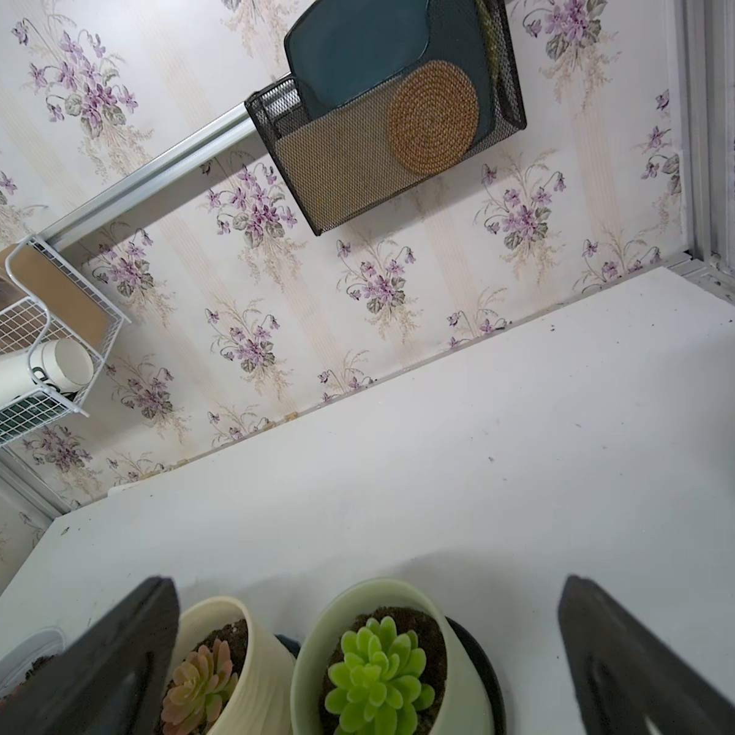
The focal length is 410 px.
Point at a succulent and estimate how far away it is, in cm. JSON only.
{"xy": [378, 695], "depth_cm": 22.3}
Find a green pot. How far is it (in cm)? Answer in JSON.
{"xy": [402, 595], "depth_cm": 26.5}
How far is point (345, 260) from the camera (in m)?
0.615
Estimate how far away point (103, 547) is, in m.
0.647
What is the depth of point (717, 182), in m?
0.523
